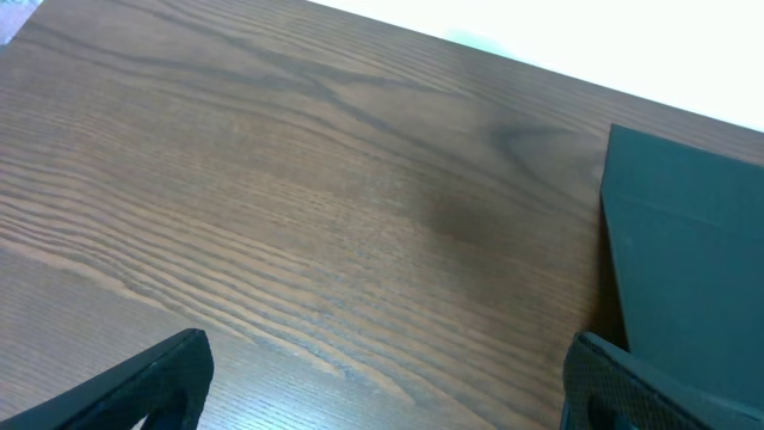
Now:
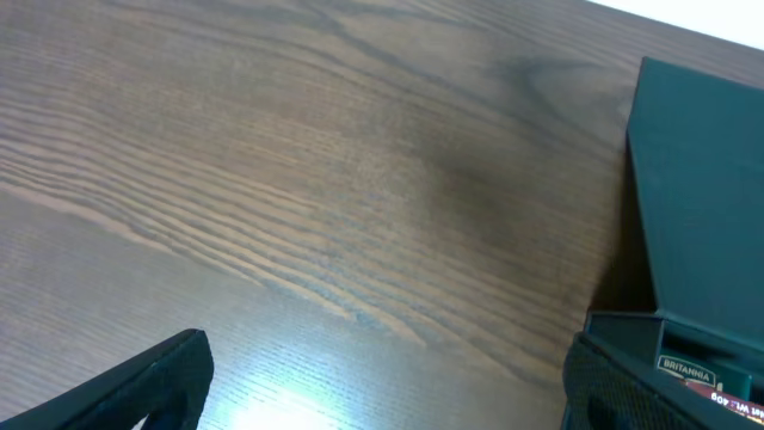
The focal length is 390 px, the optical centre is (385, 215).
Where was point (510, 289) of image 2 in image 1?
[495, 345]
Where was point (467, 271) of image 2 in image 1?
[453, 328]
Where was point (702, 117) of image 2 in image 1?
[668, 180]
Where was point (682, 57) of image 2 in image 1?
[646, 125]
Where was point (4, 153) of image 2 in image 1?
[5, 210]
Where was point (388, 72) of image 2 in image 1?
[378, 136]
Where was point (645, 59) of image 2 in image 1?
[613, 126]
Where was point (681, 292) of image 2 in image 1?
[654, 351]
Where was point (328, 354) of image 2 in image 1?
[317, 412]
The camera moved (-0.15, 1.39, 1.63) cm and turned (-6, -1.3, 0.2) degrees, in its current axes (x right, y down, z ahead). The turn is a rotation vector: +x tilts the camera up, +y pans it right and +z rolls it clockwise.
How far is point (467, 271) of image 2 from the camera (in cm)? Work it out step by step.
Match in image 1: (453, 328)
Lens distortion: small
With the camera's turn undone = (453, 328) rotated by (6, 1.3, -0.2) degrees = (461, 285)
Shift in y = 285 - 271 = 14 px
Pixels from centre = 285 - 215 = 70 px
Depth = (focal length * move down - pixels from centre * move ahead) / shift = (390 * 1.39 - 70 * 1.63) / 14 = (542.1 - 114.1) / 14 = 428 / 14 = 30.6 cm
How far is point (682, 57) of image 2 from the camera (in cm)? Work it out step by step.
Match in image 1: (646, 125)
Lens distortion: small
With the camera's turn undone = (646, 125) rotated by (6, 1.3, -0.2) degrees = (667, 78)
Shift in y = 78 - 57 = 21 px
Pixels from centre = 78 - 215 = -137 px
Depth = (focal length * move down - pixels from centre * move ahead) / shift = (390 * 1.39 - (-137) * 1.63) / 21 = (542.1 - (-223.31)) / 21 = 765.41 / 21 = 36.4 cm
